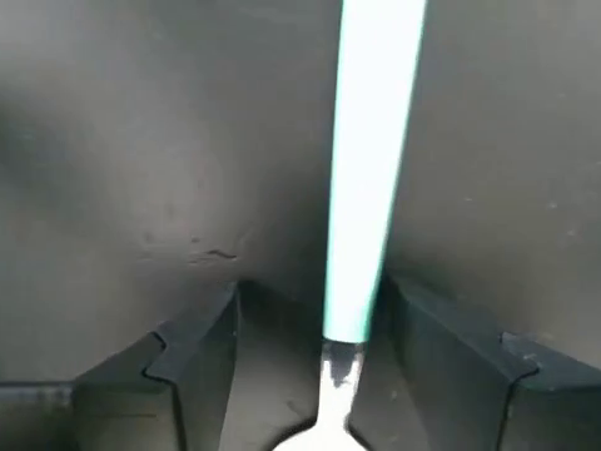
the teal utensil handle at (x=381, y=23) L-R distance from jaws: right by 1.5 cm
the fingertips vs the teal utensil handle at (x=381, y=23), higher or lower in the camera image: lower
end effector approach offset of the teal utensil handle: 1.3 cm
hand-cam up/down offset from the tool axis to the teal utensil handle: up by 6.9 cm
